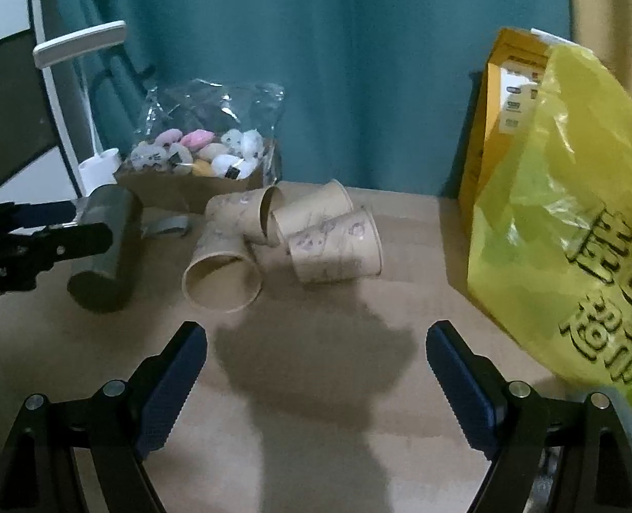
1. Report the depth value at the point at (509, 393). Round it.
Estimated at 3 in.
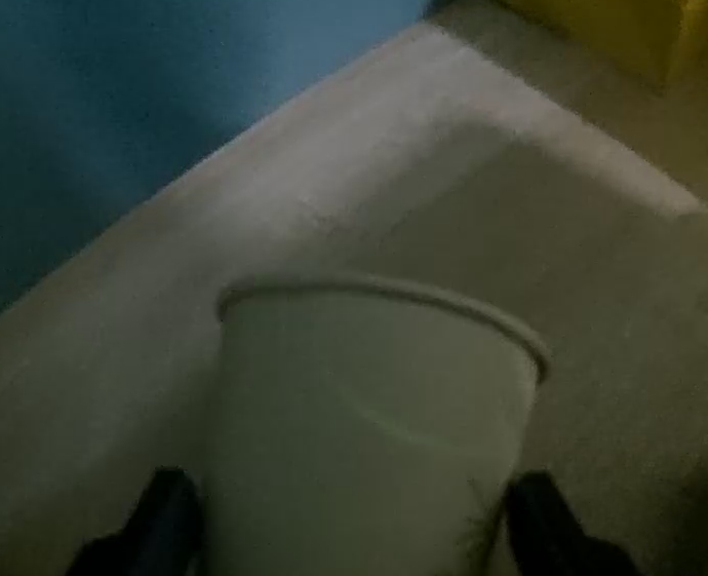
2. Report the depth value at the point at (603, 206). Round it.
Estimated at 8 in.
